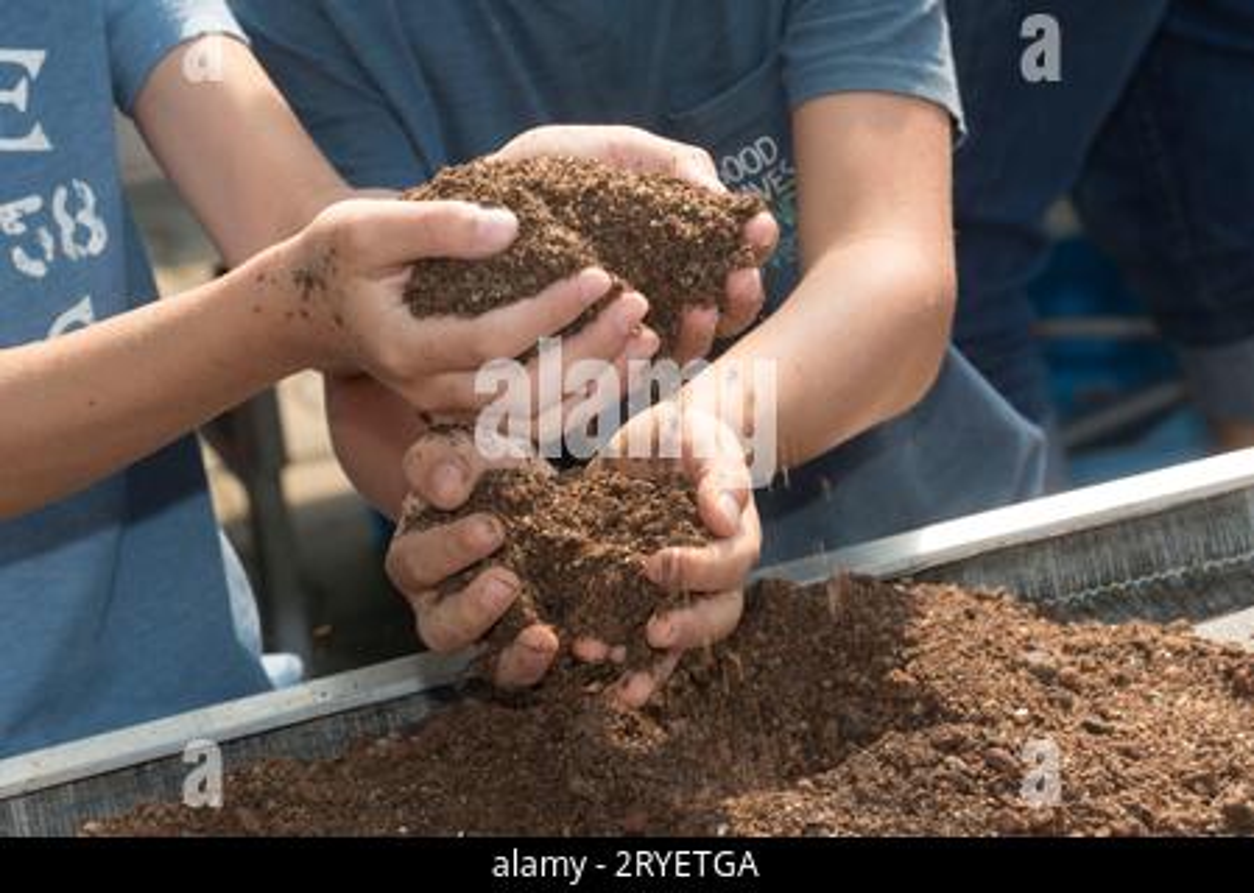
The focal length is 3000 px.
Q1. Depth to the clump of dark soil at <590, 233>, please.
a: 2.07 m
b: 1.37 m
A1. b

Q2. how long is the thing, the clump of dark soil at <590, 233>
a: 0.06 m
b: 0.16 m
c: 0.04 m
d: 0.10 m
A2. b

